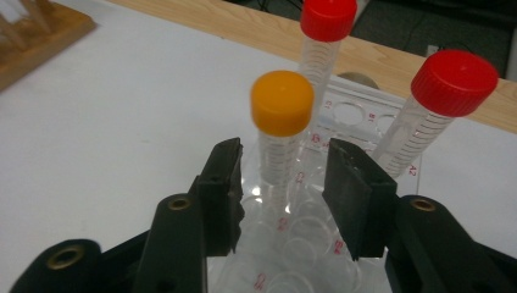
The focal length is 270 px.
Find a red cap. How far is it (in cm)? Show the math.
Pixel: (327, 15)
Opposite edges: (300, 20), (352, 20)
Size in pixels = 352 - 300 = 52 px
Actual size ≈ 2.0 cm
Depth = focal length · actual size / size in pixels = 270 · 2.0 / 52 = 10.4 cm
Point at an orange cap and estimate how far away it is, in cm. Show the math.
Pixel: (282, 93)
Opposite edges: (282, 71), (282, 136)
Size in pixels = 136 - 71 = 65 px
Actual size ≈ 2.1 cm
Depth = focal length · actual size / size in pixels = 270 · 2.1 / 65 = 8.7 cm
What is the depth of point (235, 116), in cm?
23.5
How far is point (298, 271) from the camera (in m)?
0.158
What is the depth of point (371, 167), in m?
0.078
